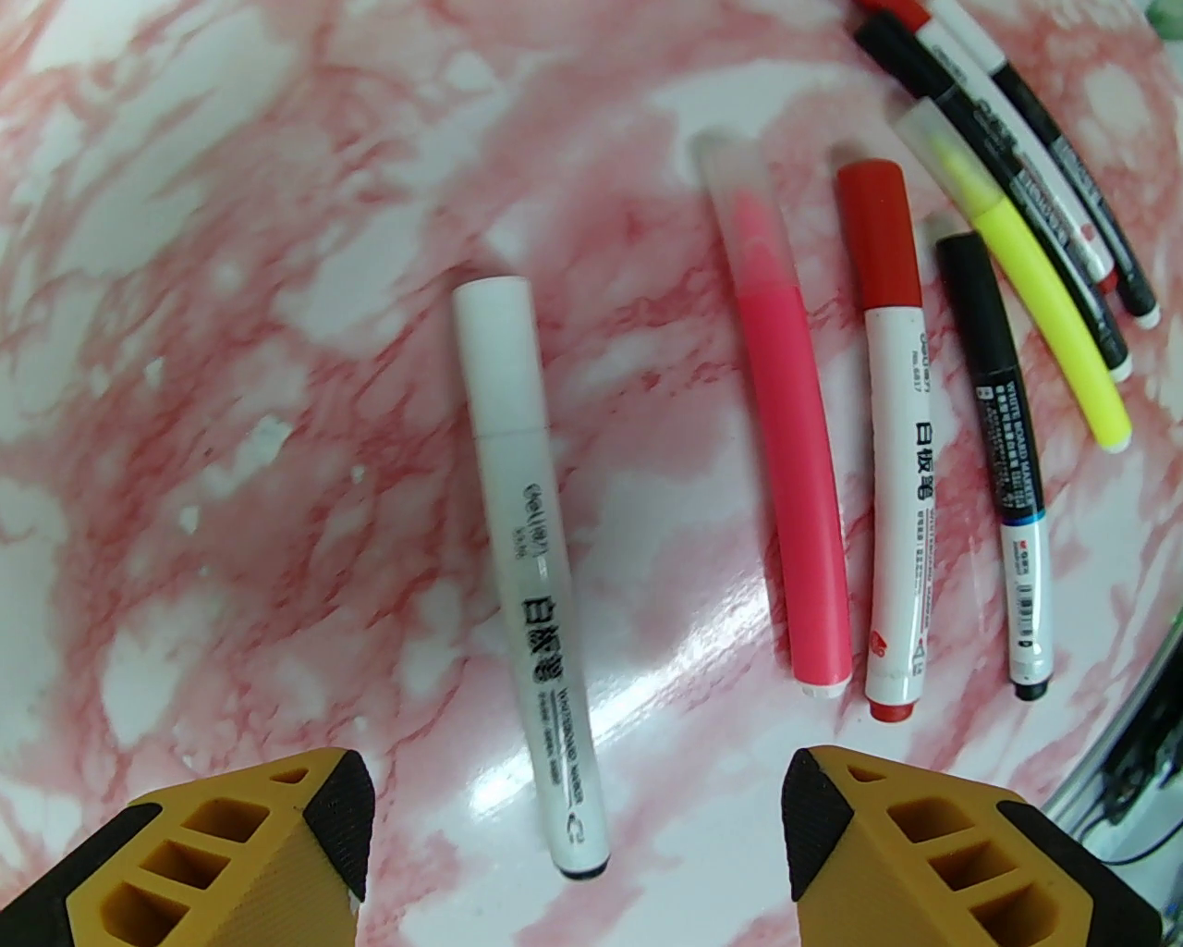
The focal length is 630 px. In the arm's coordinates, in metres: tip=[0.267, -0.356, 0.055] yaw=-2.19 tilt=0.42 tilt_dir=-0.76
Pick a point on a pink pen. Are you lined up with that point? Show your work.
Pink pen: pixel (774, 317)
Going straight down, the gripper lands at: (530, 686)
Error right in the image ~ 0.053 m
Error up in the image ~ 0.078 m
Image right, in the arm's axes = (cos(yaw), sin(yaw)) = (cos(-2.19), sin(-2.19)) = (-0.580, -0.814)
Image up, in the arm's axes = (-sin(yaw), cos(yaw)) = (0.814, -0.580)
Move = error right * image right + error up * image up = 0.053 * (-0.580, -0.814) + 0.078 * (0.814, -0.580) = (0.033, -0.088) m
Target = tip + move = (0.267, -0.356) + (0.033, -0.088) = (0.300, -0.444) m
Distance to move = sqrt(0.033**2 + (-0.088)**2) = 0.094 m
Lined up (within 0.02 m)? 0.094 >= 0.02, so no
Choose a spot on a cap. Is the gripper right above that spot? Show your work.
Cap: pixel (494, 311)
Going straight down, the gripper lands at: (530, 686)
Error right in the image ~ -0.007 m
Error up in the image ~ 0.076 m
Image right, in the arm's axes = (cos(yaw), sin(yaw)) = (cos(-2.19), sin(-2.19)) = (-0.580, -0.814)
Image up, in the arm's axes = (-sin(yaw), cos(yaw)) = (0.814, -0.580)
Move = error right * image right + error up * image up = -0.007 * (-0.580, -0.814) + 0.076 * (0.814, -0.580) = (0.066, -0.038) m
Target = tip + move = (0.267, -0.356) + (0.066, -0.038) = (0.333, -0.394) m
Distance to move = sqrt(0.066**2 + (-0.038)**2) = 0.076 m
Lined up (within 0.02 m)? 0.076 >= 0.02, so no
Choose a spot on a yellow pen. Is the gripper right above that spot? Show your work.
Yellow pen: pixel (926, 129)
Going straight down, the gripper lands at: (530, 686)
Error right in the image ~ 0.107 m
Error up in the image ~ 0.139 m
Image right, in the arm's axes = (cos(yaw), sin(yaw)) = (cos(-2.19), sin(-2.19)) = (-0.580, -0.814)
Image up, in the arm's axes = (-sin(yaw), cos(yaw)) = (0.814, -0.580)
Move = error right * image right + error up * image up = 0.107 * (-0.580, -0.814) + 0.139 * (0.814, -0.580) = (0.051, -0.168) m
Target = tip + move = (0.267, -0.356) + (0.051, -0.168) = (0.318, -0.524) m
Distance to move = sqrt(0.051**2 + (-0.168)**2) = 0.176 m
Lined up (within 0.02 m)? 0.176 >= 0.02, so no
